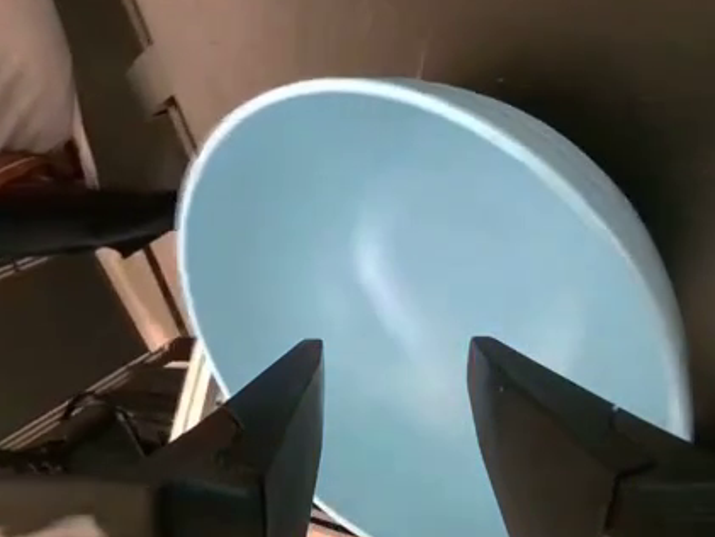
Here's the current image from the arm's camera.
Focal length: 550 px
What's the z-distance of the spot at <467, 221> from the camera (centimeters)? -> 18.3 centimeters.
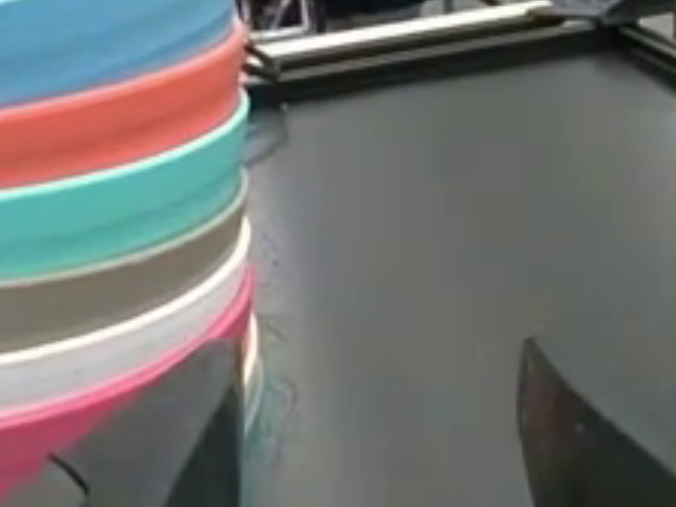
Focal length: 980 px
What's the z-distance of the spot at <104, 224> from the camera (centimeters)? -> 20.7 centimeters.
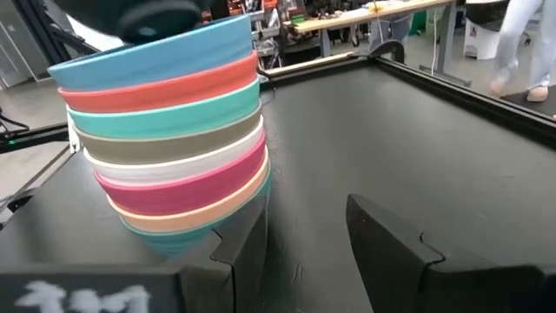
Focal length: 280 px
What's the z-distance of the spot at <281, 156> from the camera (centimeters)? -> 37.7 centimeters.
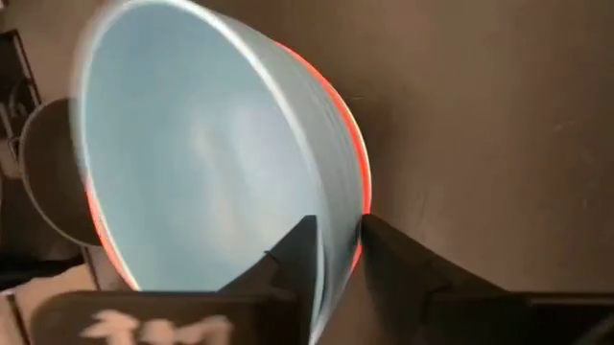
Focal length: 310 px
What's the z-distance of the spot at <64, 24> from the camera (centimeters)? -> 34.7 centimeters.
